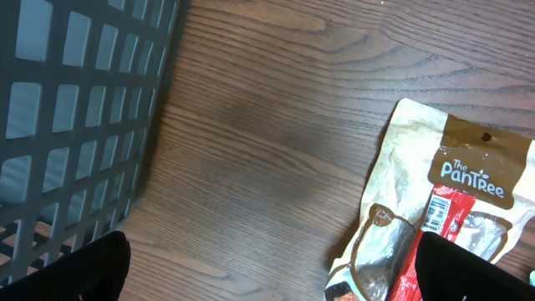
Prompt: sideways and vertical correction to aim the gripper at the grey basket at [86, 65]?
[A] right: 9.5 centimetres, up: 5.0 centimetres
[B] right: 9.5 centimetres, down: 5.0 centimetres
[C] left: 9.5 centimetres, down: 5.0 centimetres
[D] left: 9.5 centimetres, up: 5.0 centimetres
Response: D

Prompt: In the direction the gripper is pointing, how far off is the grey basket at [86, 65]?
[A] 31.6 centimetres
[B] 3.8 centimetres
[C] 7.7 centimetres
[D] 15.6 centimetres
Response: C

